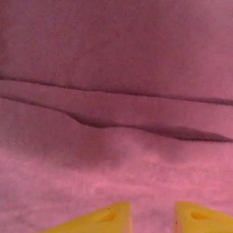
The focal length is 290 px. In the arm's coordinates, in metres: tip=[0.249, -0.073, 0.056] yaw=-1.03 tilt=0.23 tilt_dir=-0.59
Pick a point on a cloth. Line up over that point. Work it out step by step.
Cloth: pixel (134, 80)
Where the gripper would land: (138, 167)
Error right in the picture ~ 0.001 m
Error up in the picture ~ 0.036 m
Picture right, in the arm's axes = (cos(yaw), sin(yaw)) = (cos(-1.03), sin(-1.03)) = (0.515, -0.857)
Picture up, in the arm's axes = (-sin(yaw), cos(yaw)) = (0.857, 0.515)
Move = error right * picture right + error up * picture up = 0.001 * (0.515, -0.857) + 0.036 * (0.857, 0.515) = (0.031, 0.018) m
Target = tip + move = (0.249, -0.073) + (0.031, 0.018) = (0.280, -0.055) m
Distance to move = sqrt(0.031**2 + 0.018**2) = 0.036 m
Lined up to begin with (within 0.02 m)? 0.036 >= 0.02, so no
